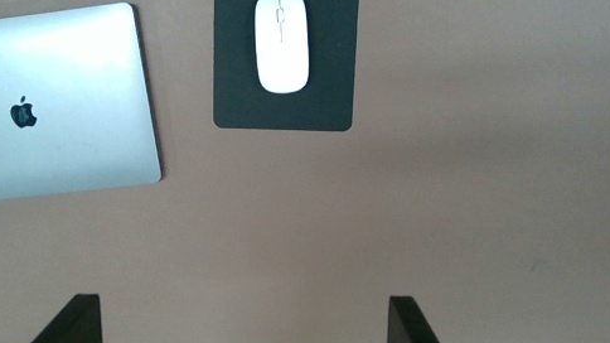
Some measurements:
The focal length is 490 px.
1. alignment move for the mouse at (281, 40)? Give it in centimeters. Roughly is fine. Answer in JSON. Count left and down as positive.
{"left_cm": -2, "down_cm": -13}
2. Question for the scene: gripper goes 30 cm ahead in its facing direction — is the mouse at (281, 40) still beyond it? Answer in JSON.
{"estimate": true}
